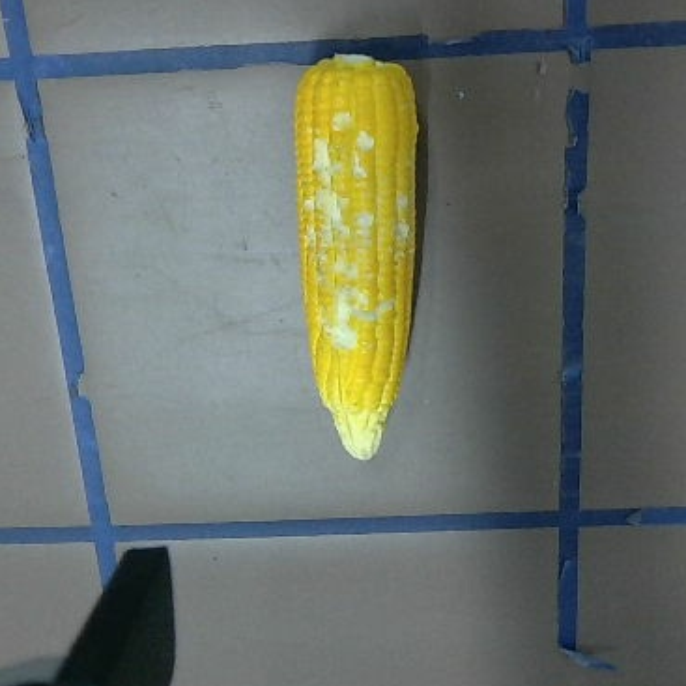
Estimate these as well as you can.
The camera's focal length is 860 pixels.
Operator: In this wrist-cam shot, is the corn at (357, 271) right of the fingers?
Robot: no
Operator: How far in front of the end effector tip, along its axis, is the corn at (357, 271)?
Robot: Around 7.8 inches forward.
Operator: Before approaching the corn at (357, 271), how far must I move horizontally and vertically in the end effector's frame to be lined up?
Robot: It's 0.6 inches left and 1.1 inches up in the gripper's frame.
